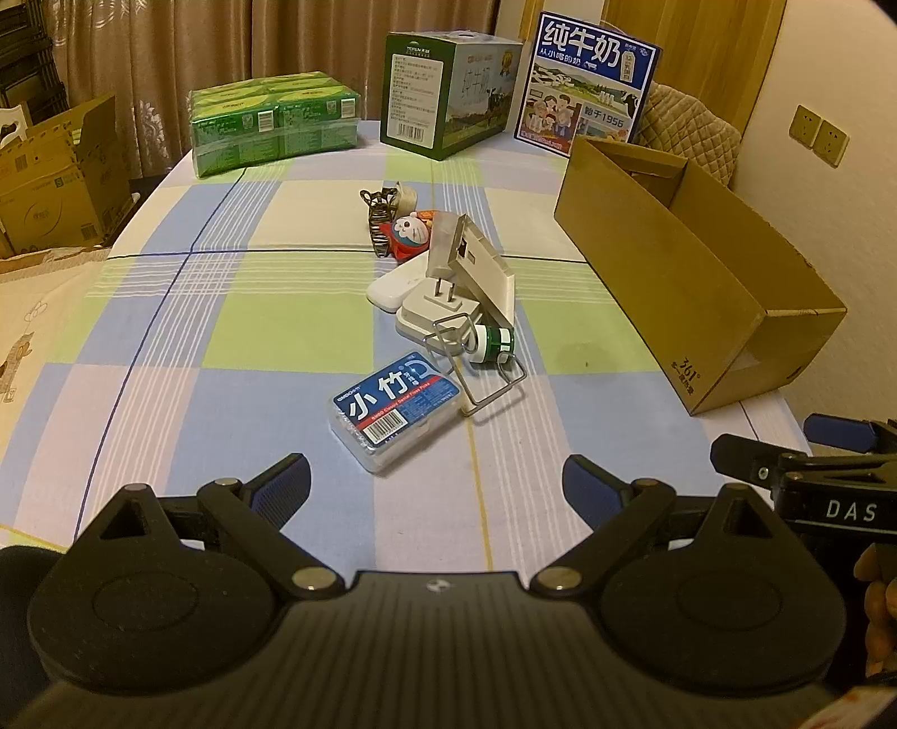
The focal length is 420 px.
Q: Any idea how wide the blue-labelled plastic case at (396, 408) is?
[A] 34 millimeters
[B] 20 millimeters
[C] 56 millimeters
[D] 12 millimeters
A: C
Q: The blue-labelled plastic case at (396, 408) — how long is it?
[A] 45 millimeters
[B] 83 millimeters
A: B
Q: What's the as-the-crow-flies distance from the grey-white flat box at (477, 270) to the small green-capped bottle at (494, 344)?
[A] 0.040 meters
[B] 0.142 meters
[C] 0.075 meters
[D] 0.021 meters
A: C
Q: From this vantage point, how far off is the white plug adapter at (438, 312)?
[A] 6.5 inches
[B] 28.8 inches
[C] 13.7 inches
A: C
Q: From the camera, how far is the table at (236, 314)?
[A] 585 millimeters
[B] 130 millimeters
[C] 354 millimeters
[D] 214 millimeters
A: C
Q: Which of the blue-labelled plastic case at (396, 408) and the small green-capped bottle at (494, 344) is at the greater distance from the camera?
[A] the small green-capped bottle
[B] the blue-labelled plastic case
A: A
